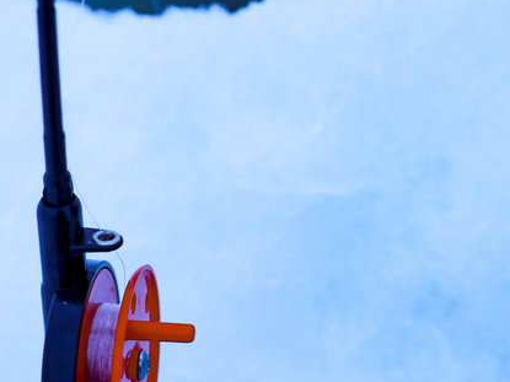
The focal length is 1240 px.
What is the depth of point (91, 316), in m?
0.37
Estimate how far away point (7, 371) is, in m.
0.49
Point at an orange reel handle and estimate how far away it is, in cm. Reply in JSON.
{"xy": [160, 332], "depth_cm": 36.1}
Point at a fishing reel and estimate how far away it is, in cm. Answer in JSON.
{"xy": [103, 366], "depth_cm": 36.4}
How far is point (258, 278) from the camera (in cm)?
52.6
